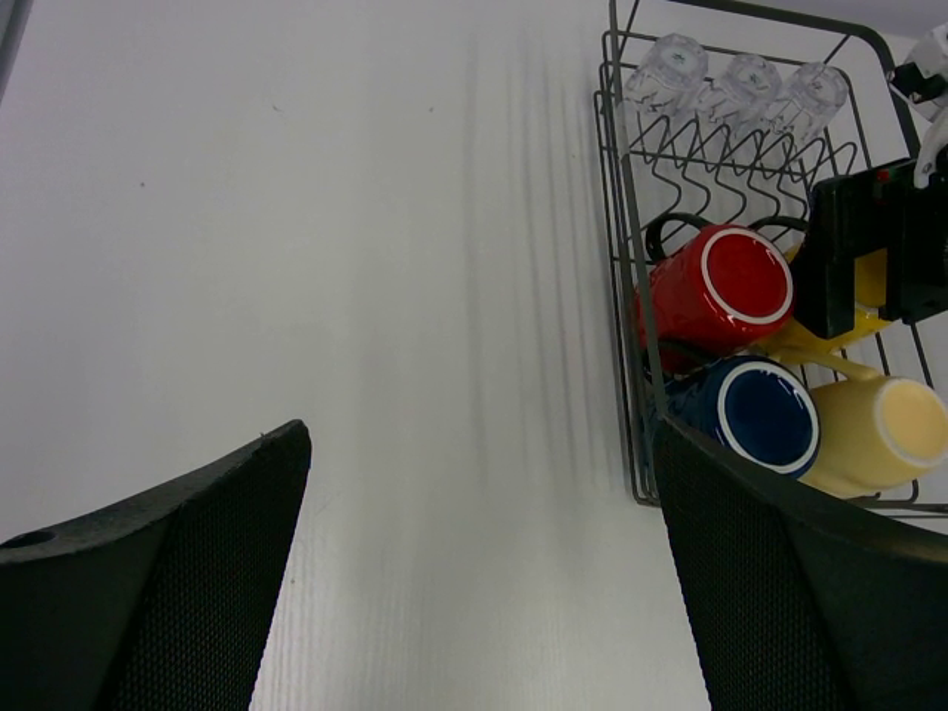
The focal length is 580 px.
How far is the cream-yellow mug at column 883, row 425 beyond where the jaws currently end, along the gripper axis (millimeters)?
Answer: 108 millimeters
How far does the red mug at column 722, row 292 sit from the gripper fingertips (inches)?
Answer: 11.0 inches
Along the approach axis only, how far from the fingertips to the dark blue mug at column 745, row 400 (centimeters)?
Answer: 12.5 centimeters
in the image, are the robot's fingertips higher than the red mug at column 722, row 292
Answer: no
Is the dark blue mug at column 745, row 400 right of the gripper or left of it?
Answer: right
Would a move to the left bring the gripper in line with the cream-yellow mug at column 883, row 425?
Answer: no
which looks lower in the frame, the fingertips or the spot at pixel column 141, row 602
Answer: the spot at pixel column 141, row 602
